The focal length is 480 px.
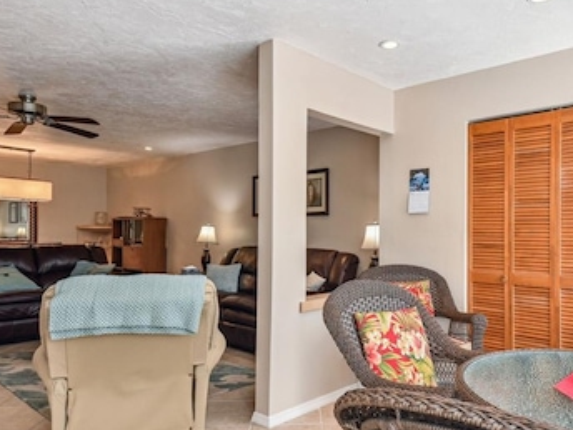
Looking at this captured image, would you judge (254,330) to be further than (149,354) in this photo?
Yes

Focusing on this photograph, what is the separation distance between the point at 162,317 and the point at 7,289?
4.02 metres

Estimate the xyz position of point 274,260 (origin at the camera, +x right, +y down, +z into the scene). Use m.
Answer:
(-0.07, 0.29, 3.02)

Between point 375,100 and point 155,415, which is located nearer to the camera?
point 155,415

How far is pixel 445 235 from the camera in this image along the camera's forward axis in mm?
3689

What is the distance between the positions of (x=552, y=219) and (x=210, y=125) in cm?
394

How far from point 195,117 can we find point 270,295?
9.82 ft

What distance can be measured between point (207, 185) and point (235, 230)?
963mm

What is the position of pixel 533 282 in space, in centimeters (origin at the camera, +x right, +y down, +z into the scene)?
(176, 48, 325)

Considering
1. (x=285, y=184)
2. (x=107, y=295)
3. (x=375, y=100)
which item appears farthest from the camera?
(x=375, y=100)

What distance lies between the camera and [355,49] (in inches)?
126

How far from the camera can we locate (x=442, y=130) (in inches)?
148

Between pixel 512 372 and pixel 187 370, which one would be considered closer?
pixel 512 372

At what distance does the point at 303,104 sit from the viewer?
3.25 metres

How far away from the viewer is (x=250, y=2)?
2.63 m

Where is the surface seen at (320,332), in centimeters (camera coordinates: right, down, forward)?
(25, 83, 334)

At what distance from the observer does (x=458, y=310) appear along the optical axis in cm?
353

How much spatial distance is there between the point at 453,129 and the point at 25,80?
11.6 feet

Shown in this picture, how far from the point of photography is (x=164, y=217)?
8268 mm

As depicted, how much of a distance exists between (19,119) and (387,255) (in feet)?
12.1

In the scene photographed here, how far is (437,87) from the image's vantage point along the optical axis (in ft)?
12.4

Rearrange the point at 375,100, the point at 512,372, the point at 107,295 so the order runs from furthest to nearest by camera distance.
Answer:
the point at 375,100
the point at 107,295
the point at 512,372

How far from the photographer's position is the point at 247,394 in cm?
359
